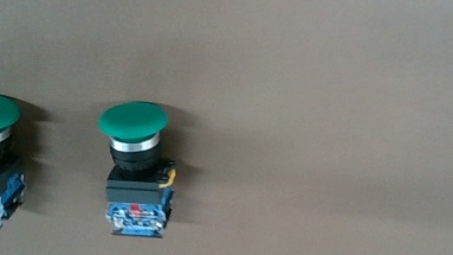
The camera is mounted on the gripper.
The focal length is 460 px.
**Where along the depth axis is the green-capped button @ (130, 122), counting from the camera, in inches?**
~10.1 in

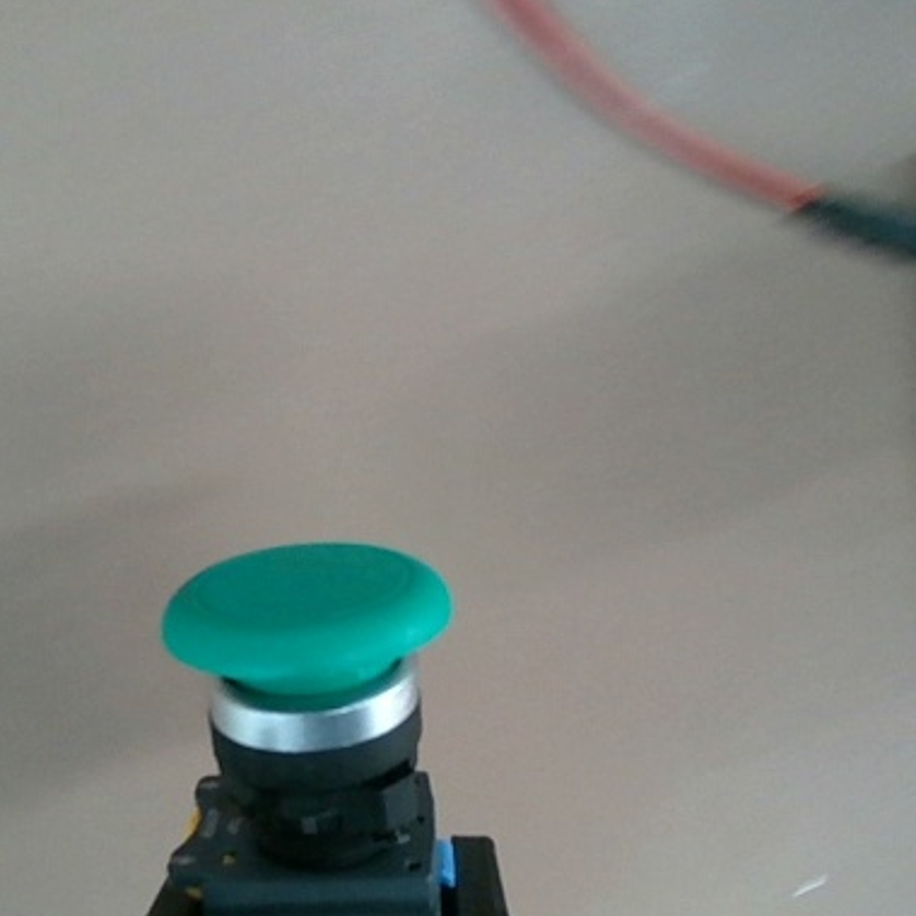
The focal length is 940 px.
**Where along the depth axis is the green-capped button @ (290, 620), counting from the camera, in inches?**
~5.0 in

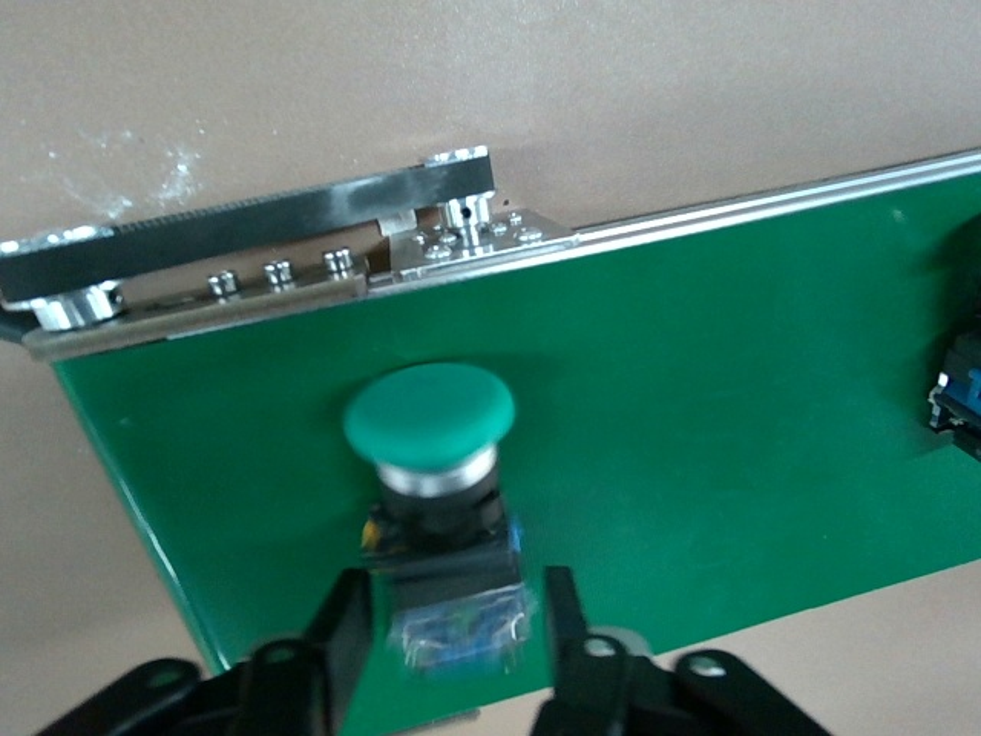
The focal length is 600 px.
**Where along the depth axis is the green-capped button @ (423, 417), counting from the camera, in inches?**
~5.8 in

